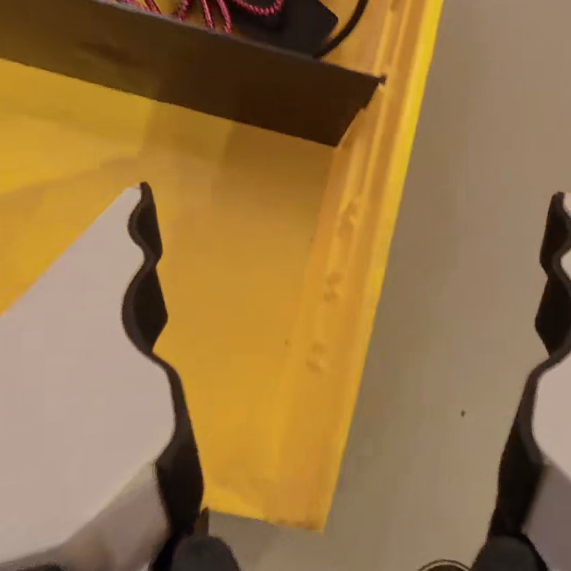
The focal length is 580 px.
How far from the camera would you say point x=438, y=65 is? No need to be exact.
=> 0.27 meters or so.
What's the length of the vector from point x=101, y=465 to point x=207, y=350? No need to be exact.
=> Best guess: 0.18 meters.
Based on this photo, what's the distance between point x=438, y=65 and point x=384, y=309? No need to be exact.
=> My estimate is 0.12 meters.
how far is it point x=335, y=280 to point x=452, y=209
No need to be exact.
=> ~0.10 meters
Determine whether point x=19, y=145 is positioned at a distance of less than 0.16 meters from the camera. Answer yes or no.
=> no
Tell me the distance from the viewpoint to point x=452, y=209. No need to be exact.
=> That's 0.26 meters.
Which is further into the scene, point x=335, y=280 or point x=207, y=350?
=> Point x=207, y=350, I'd say.
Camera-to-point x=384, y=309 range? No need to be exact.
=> Its depth is about 0.26 meters.
